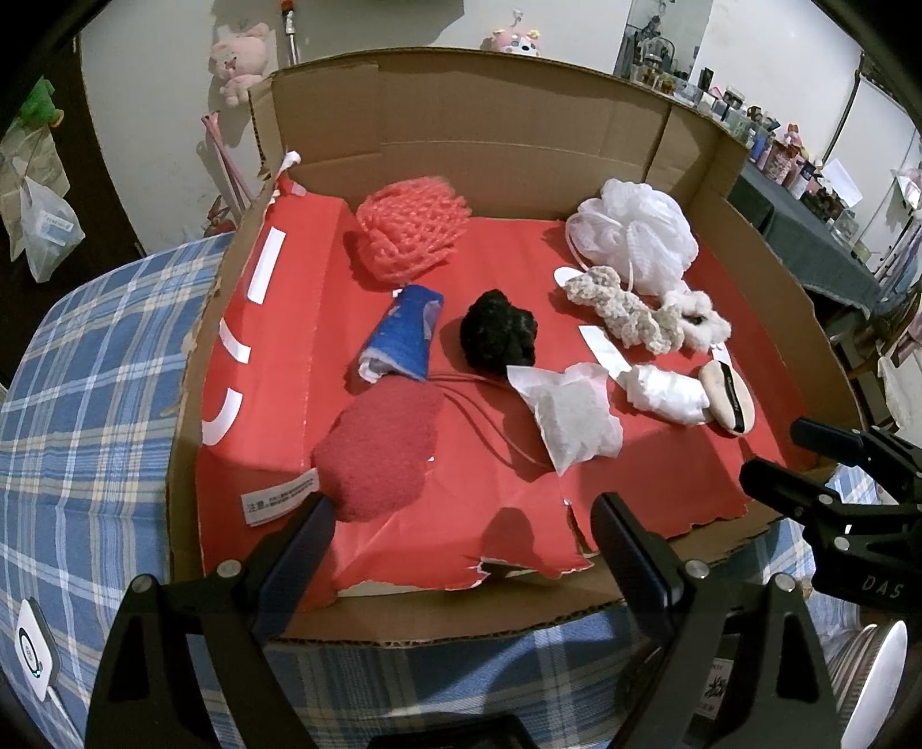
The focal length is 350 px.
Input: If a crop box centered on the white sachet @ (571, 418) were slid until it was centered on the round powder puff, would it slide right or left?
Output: right
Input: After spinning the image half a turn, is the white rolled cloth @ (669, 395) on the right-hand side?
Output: no
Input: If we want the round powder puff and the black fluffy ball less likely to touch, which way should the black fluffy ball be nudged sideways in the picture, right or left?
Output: left
